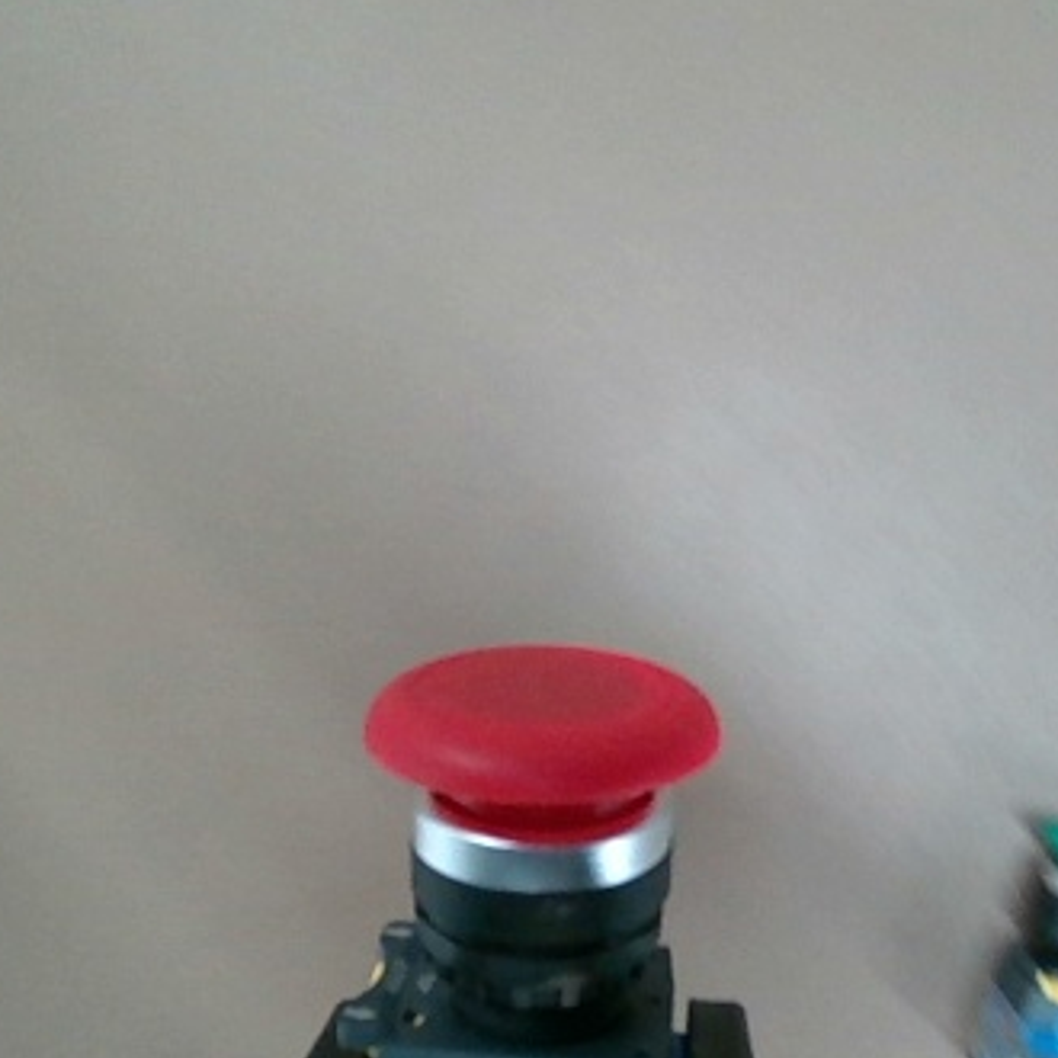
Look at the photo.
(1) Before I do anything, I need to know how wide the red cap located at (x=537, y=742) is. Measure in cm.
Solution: 3.8cm
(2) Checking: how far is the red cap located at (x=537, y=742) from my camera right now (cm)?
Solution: 12.8cm
